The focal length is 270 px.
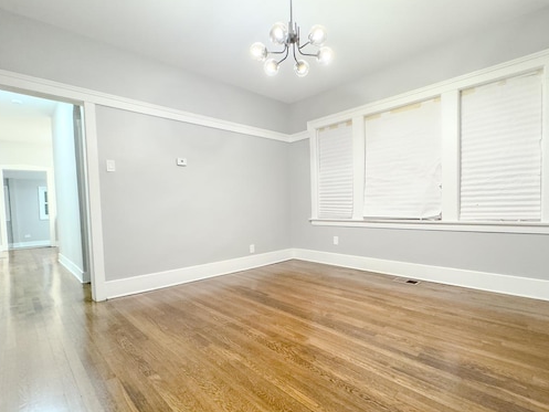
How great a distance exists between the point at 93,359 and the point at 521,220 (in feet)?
12.8

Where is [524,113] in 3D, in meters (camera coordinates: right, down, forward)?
(2.52, -0.93, 2.69)

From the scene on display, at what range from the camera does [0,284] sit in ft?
12.8

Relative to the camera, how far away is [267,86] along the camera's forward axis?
4289mm

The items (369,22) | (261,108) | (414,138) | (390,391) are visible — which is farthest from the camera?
(261,108)

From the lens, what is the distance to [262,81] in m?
4.08

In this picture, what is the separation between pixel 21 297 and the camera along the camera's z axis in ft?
10.6

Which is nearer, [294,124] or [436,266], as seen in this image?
[436,266]

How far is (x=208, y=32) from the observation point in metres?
2.93

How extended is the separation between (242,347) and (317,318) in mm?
748

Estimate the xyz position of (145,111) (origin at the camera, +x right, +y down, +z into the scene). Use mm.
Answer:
(-1526, -1118, 3357)

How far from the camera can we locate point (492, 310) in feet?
7.67

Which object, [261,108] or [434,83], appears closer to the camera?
[434,83]

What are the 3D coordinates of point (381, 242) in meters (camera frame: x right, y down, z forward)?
(1.52, 0.52, 3.77)

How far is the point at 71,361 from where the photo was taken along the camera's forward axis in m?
1.80

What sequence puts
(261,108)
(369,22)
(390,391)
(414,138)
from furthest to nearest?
(261,108), (414,138), (369,22), (390,391)

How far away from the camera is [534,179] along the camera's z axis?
2617 millimetres

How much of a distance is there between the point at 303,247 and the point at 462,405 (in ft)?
11.9

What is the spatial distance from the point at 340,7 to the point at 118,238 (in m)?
3.27

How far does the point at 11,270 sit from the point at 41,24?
4.27 m

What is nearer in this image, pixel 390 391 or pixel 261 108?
pixel 390 391

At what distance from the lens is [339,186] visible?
430cm

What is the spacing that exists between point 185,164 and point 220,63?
1.34 metres
